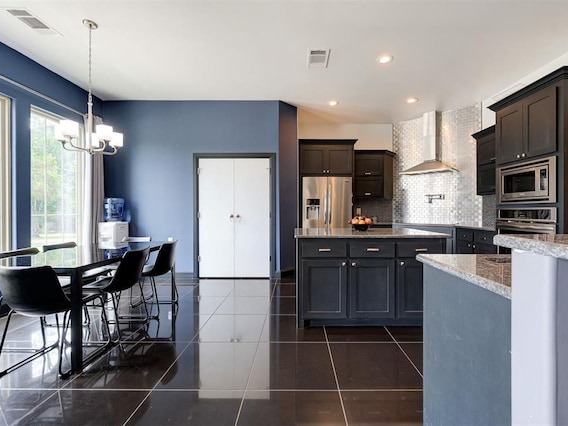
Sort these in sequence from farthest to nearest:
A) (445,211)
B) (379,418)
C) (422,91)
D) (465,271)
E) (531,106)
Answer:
(445,211) > (422,91) > (531,106) > (379,418) > (465,271)

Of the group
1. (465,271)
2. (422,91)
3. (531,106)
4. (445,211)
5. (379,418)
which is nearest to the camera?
(465,271)

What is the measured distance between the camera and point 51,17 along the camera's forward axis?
111 inches

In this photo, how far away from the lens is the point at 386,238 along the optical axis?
2.74 m

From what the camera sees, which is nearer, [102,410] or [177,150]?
[102,410]

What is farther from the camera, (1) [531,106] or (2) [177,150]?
(2) [177,150]

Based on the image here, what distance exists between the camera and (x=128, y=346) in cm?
251

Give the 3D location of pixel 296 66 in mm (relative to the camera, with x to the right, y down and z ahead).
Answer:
(164, -1851, 3611)

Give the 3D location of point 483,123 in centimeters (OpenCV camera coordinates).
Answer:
(338, -151, 470)

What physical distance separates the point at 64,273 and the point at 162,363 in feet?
3.14

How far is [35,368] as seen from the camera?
7.16 feet

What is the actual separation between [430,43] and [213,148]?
3.45 meters

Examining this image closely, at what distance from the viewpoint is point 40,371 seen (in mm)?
2143

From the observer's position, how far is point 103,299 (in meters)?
2.43

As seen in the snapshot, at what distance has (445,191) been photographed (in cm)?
533

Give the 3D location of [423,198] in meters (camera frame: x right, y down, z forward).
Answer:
(2.83, -0.29, 5.68)

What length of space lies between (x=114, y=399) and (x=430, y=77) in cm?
478

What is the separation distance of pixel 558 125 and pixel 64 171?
19.8 ft

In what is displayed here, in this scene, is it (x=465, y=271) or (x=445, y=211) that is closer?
(x=465, y=271)

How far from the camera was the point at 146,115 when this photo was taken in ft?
16.3

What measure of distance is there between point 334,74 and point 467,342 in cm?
363

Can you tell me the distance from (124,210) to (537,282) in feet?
17.8

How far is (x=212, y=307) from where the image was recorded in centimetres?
348
